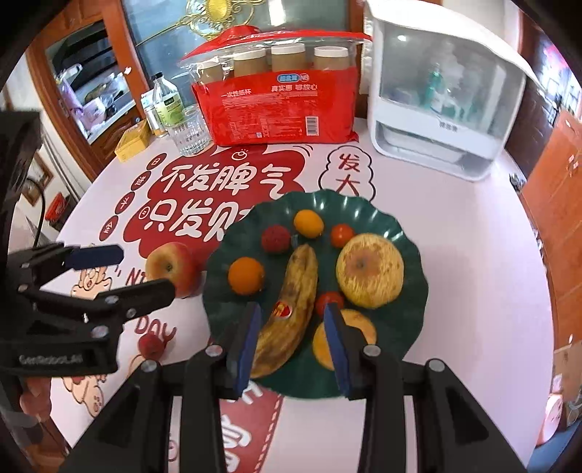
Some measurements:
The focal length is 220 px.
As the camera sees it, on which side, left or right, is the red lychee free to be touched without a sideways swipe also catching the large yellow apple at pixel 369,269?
left
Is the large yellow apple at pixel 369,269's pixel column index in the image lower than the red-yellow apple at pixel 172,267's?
no
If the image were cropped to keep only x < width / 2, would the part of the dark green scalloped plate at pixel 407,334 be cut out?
yes
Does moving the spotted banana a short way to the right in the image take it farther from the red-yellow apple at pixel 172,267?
yes
